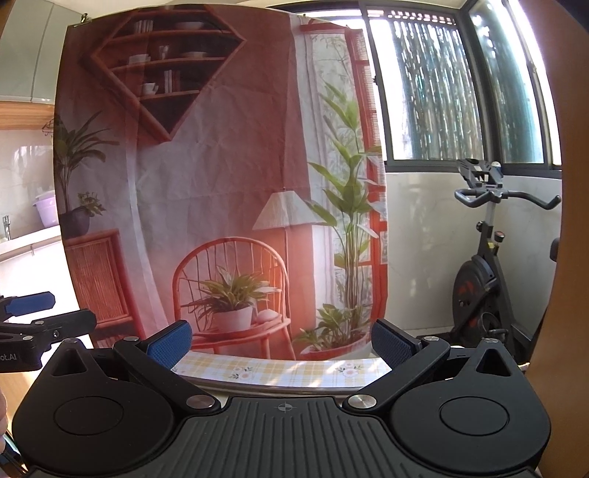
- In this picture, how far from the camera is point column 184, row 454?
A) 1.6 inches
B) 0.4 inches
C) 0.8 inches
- A
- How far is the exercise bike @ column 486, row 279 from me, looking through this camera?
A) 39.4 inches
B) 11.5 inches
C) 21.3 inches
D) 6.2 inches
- A
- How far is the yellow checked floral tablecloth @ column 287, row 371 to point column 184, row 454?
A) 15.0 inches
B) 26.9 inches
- B
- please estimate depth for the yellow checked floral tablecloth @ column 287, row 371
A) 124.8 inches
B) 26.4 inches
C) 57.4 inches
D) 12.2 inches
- B
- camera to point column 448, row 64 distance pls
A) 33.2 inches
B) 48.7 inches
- B
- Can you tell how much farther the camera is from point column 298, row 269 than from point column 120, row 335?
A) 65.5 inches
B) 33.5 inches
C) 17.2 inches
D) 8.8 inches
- D
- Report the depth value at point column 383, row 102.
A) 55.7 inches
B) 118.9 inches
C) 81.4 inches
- A
